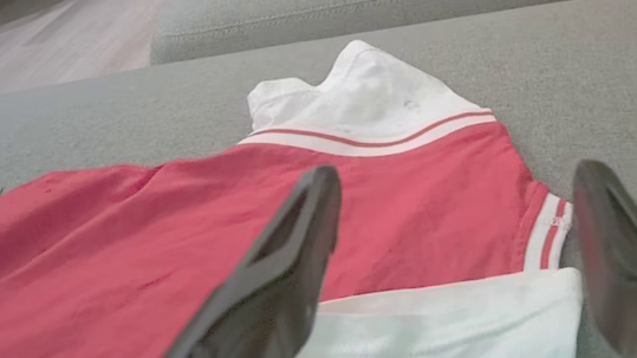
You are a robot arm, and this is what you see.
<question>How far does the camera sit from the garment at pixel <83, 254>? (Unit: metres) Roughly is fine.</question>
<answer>0.35 m.</answer>
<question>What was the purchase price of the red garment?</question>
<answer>The photograph cannot reveal that.</answer>
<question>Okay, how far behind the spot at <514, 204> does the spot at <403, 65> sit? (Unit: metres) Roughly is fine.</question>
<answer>0.12 m.</answer>
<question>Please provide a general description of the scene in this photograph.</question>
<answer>A red garment with white sections and striped trim lies spread on a grey, fabric-covered surface, with a pale cloth in front of it. Two dark gripper fingers extend into the view from the lower part and the right edge. A light-coloured floor is visible in the upper left corner.</answer>
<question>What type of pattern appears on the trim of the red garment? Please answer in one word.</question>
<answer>Stripes</answer>
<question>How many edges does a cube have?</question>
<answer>A cube has twelve edges.</answer>
